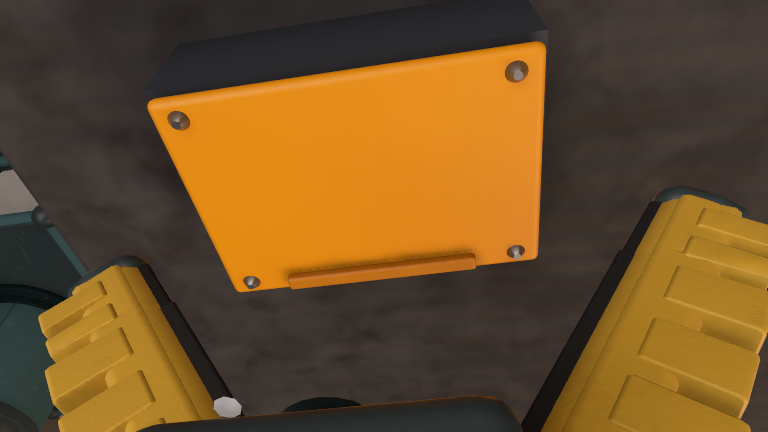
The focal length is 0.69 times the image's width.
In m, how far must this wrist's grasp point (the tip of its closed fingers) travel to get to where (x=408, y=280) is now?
0.273

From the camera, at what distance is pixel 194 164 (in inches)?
9.99

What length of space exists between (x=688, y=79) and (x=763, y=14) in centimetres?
4.4

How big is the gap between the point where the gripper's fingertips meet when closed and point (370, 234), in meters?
0.154

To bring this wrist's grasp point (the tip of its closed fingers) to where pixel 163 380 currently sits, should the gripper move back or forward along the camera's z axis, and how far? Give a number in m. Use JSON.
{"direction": "back", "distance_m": 0.036}

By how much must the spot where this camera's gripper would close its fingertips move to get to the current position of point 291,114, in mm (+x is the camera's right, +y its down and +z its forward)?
(-44, -58, 107)

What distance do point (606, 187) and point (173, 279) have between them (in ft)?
1.028

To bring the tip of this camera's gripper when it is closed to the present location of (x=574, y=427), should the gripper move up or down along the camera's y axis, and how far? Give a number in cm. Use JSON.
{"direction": "down", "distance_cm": 1.7}

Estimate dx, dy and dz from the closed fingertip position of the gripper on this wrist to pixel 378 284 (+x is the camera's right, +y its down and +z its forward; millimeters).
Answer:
(-7, 39, 273)

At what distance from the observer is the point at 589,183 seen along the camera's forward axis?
1.126 ft

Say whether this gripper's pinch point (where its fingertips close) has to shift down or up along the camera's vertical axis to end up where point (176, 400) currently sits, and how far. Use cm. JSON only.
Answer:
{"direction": "down", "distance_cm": 1.8}

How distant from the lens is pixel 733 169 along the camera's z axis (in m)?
0.337

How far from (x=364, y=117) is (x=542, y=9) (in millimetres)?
114

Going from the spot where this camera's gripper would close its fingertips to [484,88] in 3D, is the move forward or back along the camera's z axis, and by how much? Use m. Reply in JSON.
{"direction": "forward", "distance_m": 0.100}

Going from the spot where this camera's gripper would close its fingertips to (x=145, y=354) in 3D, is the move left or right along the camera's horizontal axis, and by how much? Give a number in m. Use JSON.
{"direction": "left", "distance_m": 0.047}

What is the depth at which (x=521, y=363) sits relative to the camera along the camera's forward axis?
0.468m

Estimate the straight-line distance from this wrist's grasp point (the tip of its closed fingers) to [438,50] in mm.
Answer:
132

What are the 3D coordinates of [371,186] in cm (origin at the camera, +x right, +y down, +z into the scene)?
(-0.6, -1.5, 26.3)

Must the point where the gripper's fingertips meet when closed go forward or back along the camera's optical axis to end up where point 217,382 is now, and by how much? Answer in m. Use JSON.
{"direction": "back", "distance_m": 0.036}

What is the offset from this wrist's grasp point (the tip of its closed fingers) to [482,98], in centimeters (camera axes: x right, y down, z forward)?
(4.0, -6.4, 10.3)
